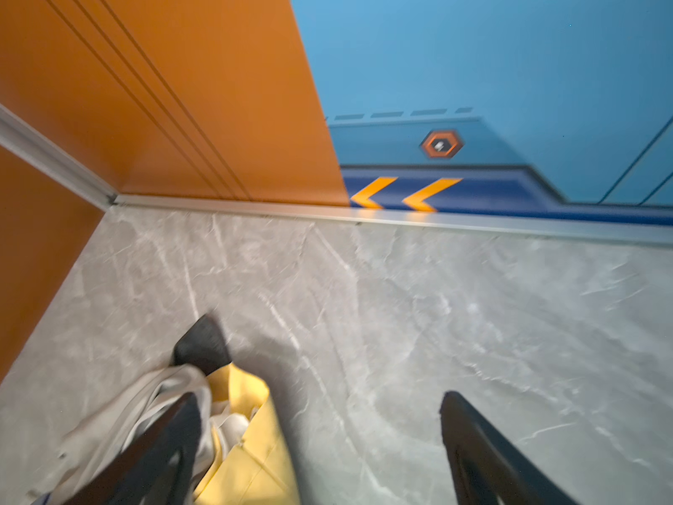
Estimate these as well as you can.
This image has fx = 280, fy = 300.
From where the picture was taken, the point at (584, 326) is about 13 inches away.
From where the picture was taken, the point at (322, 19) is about 10 inches away.
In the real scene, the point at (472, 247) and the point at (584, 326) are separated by 5 inches, point to point.
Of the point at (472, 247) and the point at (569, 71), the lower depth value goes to the point at (569, 71).
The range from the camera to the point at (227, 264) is 19 inches.
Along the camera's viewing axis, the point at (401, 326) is 15 inches out.
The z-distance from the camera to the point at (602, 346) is 13 inches.
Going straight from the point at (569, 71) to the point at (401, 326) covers 11 inches.
